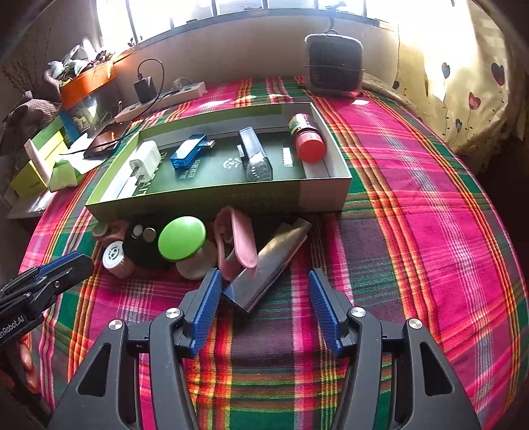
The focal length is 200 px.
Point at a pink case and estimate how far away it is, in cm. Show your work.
Position in the image: (232, 223)
Edge pixels: (231, 206), (239, 272)
Apparent size = √((239 − 231)² + (272 − 206)²) = 66 px
Actual size ≈ 4.5 cm
Distance from the camera = focal length × actual size ÷ apparent size = 200 × 4.5 ÷ 66 = 13.6 cm
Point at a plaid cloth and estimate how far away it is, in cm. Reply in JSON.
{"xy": [417, 242], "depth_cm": 13.0}
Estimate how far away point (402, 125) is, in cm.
25.3
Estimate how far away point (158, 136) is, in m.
0.242
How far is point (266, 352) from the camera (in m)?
0.101
